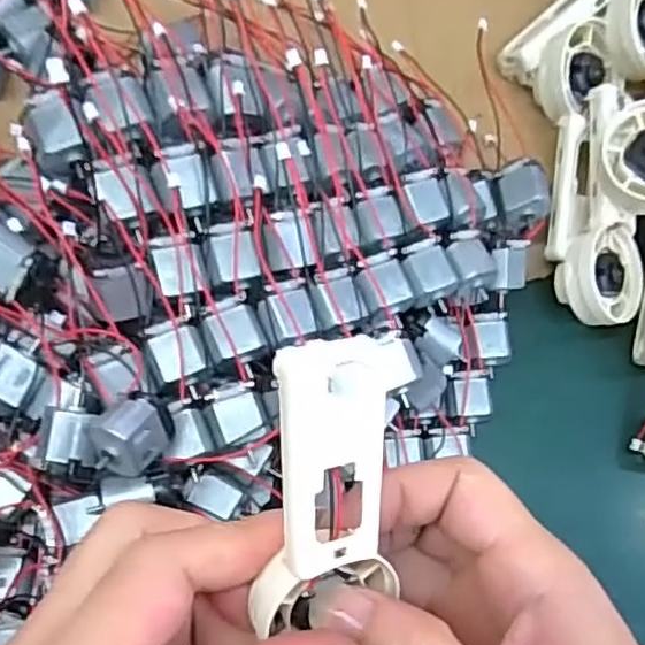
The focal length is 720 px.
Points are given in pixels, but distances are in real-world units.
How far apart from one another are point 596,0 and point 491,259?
0.124m

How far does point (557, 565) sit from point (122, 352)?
0.152 m

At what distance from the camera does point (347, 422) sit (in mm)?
158

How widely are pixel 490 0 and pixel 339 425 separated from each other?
278 millimetres

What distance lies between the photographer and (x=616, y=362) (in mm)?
317

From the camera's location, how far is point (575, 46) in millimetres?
331

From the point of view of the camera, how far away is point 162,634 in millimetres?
155

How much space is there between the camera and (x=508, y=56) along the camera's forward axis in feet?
1.136

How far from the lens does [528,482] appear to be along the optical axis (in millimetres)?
326

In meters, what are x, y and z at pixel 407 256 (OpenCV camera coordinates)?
(0.033, -0.020, 0.282)

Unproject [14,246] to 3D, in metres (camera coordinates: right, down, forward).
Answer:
(-0.094, -0.018, 0.246)

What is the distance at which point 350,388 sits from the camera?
0.515 ft

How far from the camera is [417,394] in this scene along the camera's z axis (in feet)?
0.932

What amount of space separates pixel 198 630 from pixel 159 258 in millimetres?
125

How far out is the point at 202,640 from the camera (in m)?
0.184

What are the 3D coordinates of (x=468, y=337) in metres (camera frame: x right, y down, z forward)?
(0.062, 0.010, 0.305)
